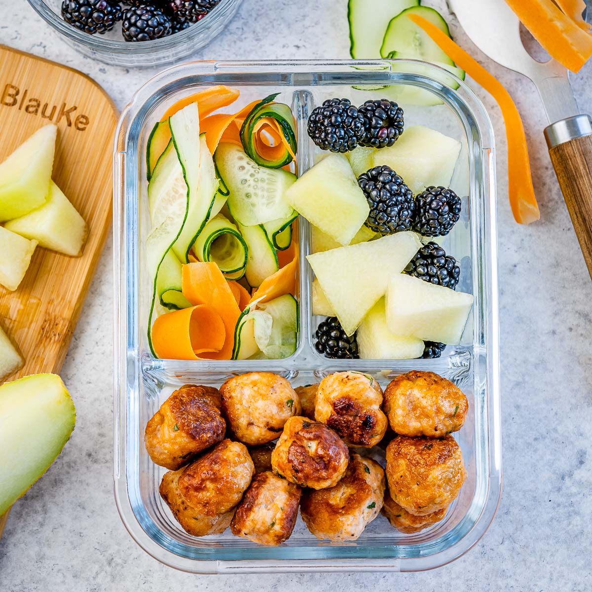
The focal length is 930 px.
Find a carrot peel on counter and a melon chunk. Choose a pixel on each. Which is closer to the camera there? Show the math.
Carrot peel on counter: at (511, 121), depth ≈ 44.2 cm
Melon chunk: at (361, 273), depth ≈ 39.3 cm
Compare the depths: 39.3 < 44.2
Closer: melon chunk
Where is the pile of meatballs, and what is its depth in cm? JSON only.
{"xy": [310, 453], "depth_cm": 35.5}
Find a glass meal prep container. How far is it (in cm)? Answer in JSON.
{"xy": [305, 362], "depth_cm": 40.1}
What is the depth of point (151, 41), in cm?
43.3
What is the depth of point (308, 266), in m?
0.406
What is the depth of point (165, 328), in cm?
39.7
